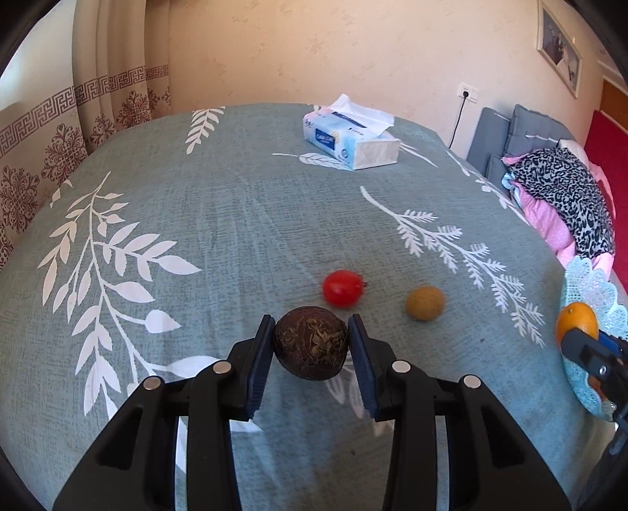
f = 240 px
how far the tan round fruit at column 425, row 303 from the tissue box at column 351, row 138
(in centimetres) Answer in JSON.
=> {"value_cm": 21.9}
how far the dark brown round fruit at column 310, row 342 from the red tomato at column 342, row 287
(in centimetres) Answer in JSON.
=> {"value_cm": 5.8}
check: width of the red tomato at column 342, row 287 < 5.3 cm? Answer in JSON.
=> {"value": true}
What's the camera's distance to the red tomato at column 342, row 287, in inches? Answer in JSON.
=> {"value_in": 6.1}
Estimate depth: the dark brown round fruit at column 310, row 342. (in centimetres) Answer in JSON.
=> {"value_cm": 10.5}
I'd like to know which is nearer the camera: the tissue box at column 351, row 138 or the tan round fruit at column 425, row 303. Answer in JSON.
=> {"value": "tan round fruit"}
